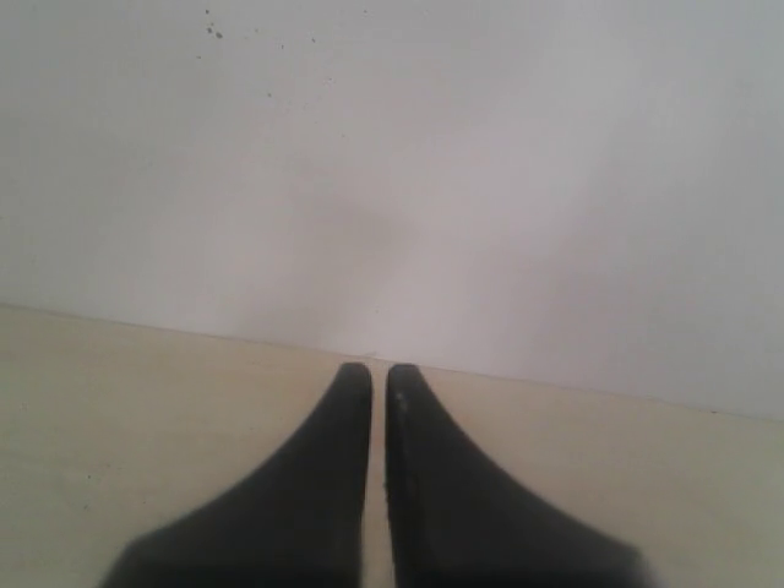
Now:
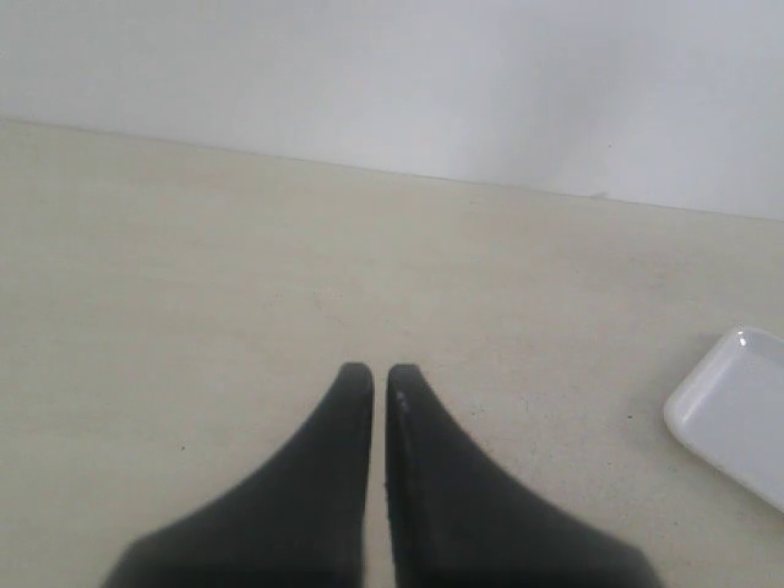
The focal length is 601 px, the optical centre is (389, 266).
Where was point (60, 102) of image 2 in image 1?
out of view
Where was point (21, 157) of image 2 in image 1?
out of view
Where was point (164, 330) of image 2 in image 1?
out of view
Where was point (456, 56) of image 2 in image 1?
[248, 236]
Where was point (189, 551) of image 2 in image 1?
on the gripper
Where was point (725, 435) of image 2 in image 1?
out of view
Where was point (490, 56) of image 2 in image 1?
[280, 239]
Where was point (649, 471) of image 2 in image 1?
out of view
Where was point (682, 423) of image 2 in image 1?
out of view
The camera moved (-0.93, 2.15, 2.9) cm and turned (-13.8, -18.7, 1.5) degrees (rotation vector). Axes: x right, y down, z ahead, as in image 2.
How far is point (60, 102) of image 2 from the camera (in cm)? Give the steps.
Match in image 1: out of view, so can't triangulate
Depth by eye ≈ 61.7 cm
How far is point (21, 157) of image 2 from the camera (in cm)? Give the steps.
Match in image 1: out of view, so can't triangulate
Depth by eye ≈ 58.1 cm
